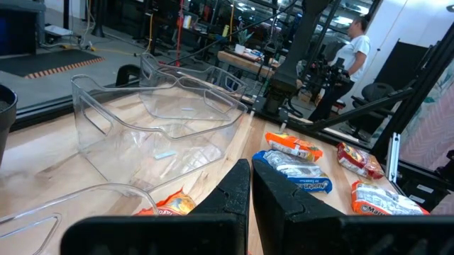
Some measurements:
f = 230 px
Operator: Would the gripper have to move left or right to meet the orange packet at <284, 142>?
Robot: Right.
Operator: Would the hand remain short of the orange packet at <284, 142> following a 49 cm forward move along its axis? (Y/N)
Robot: N.
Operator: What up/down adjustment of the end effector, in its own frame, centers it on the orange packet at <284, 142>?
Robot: 14.7 cm down.
